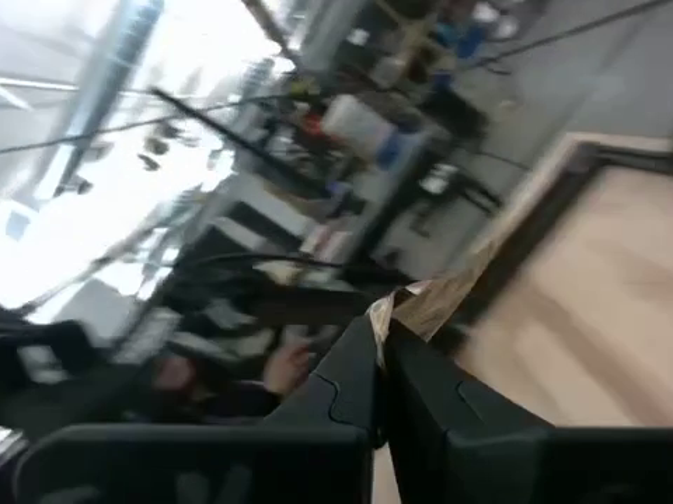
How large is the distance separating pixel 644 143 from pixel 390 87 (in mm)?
4486

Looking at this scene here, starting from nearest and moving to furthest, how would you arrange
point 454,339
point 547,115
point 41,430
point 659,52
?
point 41,430, point 454,339, point 659,52, point 547,115

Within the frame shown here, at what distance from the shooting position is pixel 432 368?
7.7 centimetres

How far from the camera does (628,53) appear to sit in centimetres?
268.9

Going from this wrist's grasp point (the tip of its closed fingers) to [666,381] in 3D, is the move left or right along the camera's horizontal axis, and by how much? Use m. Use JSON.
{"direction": "right", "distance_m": 0.272}

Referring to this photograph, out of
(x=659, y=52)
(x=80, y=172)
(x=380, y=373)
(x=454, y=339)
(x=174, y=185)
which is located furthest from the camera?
(x=174, y=185)

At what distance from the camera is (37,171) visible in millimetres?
3771

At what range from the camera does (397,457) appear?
0.279 feet

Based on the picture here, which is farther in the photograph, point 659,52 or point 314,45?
point 314,45

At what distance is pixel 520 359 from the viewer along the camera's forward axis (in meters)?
0.56

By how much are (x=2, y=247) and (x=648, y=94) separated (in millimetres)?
4607

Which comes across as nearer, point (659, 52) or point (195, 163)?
point (659, 52)

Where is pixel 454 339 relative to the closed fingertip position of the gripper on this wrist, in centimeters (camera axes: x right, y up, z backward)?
(17.7, -11.9, -60.7)

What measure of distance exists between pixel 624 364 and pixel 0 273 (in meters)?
4.41

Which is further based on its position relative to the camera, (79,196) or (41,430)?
(79,196)

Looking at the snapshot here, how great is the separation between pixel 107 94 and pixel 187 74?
0.79 m

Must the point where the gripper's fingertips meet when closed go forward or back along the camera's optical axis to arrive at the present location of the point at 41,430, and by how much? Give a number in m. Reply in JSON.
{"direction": "forward", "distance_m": 0.090}

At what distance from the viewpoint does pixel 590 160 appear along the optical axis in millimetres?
656

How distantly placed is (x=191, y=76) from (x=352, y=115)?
372.4cm

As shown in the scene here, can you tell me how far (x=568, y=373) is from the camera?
48.5cm

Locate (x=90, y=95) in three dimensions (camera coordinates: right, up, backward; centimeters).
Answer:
(-200.5, 127.2, -365.6)

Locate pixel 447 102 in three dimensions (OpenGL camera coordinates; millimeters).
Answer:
(985, 1322, -4030)

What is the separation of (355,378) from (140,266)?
4642 millimetres

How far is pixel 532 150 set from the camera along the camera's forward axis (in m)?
3.00

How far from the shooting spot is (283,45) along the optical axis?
14.933 ft

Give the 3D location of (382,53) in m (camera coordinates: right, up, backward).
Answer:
(0.470, 2.055, -4.708)

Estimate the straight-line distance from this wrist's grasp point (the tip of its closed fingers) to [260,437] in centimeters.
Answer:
7.6
